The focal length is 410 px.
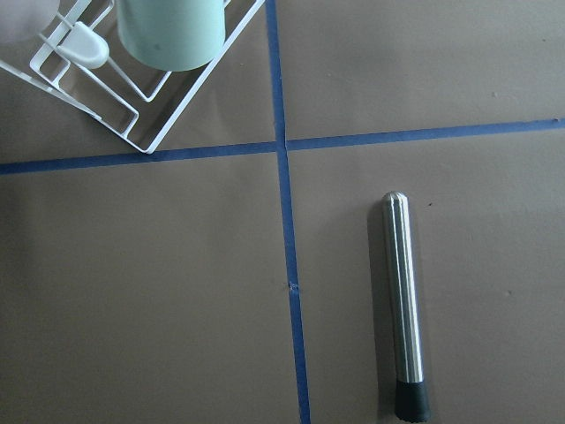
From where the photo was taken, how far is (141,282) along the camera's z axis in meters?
0.381

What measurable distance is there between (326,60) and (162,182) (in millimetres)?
190

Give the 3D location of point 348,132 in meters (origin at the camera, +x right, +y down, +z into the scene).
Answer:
(0.061, -0.076, 0.385)

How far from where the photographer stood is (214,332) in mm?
384

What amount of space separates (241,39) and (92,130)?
0.161 metres

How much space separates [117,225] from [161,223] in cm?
4.0

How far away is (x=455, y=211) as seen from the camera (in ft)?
1.278

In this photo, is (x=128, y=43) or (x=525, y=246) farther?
(x=525, y=246)

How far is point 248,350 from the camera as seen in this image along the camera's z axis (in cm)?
38.5

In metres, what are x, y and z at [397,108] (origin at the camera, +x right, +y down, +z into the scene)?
(0.108, -0.100, 0.386)

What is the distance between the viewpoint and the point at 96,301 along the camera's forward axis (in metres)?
0.380

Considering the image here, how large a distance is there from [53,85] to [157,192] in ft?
0.433

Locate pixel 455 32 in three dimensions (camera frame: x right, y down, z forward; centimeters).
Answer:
(16.2, -17.2, 38.6)

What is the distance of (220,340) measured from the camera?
384 millimetres

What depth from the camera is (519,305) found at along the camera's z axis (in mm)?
392

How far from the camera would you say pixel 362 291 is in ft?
1.272

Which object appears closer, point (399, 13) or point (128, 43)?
point (128, 43)

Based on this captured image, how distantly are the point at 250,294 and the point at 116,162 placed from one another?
0.569 feet

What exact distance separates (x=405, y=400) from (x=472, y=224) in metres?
0.174

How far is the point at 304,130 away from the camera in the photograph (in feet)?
1.260

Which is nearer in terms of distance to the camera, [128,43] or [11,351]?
[128,43]
